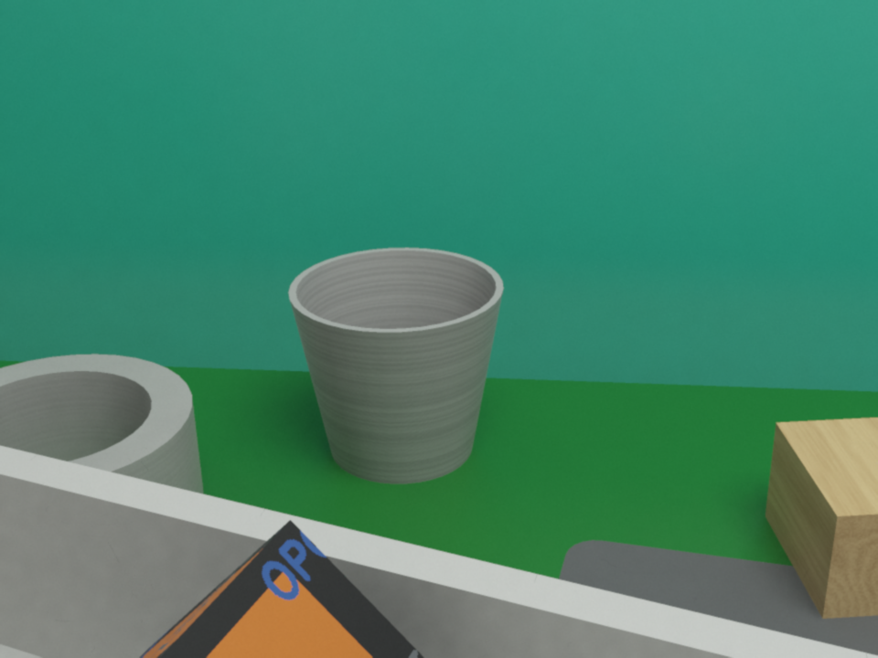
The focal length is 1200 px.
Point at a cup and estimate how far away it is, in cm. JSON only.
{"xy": [398, 376], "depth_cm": 47.4}
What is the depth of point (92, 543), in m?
0.37
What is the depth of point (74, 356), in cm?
51.3
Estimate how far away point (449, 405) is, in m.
0.49
